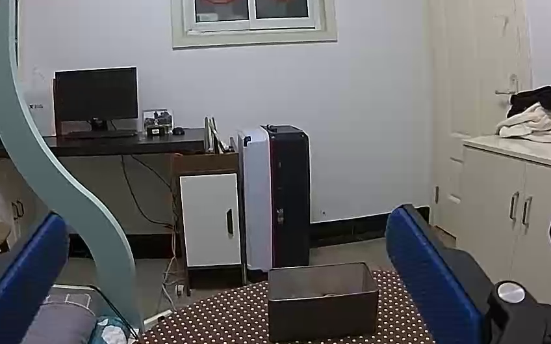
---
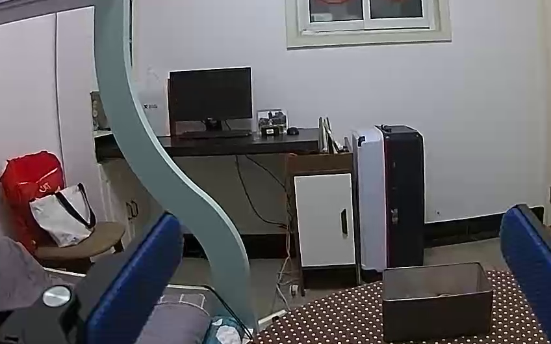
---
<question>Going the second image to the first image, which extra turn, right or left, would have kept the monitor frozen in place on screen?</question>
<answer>left</answer>
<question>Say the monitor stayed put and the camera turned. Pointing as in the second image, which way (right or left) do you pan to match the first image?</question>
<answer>right</answer>
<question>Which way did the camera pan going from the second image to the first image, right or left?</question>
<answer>right</answer>
